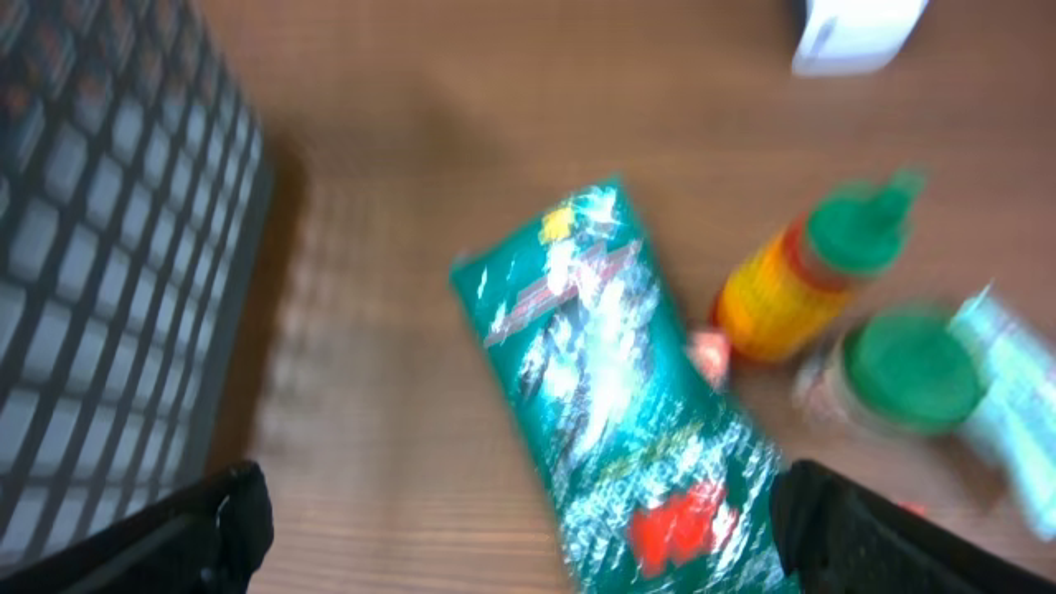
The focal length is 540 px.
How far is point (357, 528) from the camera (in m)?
0.343
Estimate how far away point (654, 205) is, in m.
0.416
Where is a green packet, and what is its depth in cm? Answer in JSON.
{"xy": [657, 464], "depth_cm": 30.9}
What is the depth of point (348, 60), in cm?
48.5
